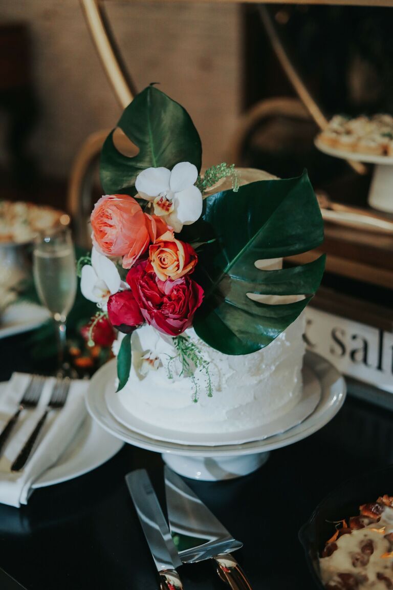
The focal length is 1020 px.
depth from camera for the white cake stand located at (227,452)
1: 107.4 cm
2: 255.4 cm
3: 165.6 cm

1

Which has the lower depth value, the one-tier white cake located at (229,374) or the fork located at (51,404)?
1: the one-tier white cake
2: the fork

1

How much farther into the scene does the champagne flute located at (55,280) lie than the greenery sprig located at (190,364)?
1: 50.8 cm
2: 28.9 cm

2

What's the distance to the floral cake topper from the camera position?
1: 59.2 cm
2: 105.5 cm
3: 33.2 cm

2

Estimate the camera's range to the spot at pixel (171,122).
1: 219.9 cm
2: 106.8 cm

2

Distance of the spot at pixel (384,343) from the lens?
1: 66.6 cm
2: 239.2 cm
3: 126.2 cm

3

